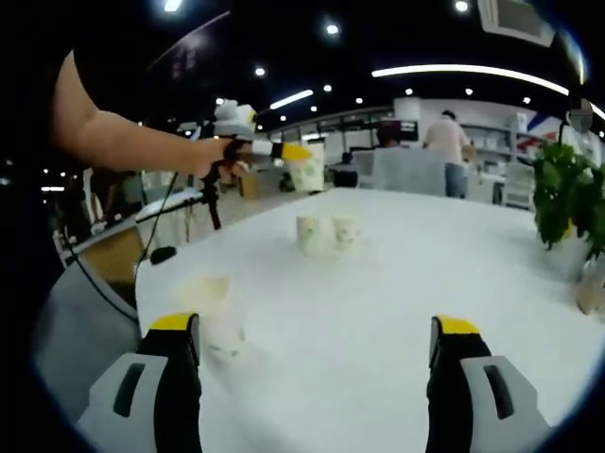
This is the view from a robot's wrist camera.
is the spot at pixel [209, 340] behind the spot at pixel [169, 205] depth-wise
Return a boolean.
False
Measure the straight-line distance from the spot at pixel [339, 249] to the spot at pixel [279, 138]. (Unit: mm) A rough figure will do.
6094
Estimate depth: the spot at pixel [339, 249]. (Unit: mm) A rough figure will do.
433
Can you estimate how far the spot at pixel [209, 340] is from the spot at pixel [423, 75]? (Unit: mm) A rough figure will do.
5085
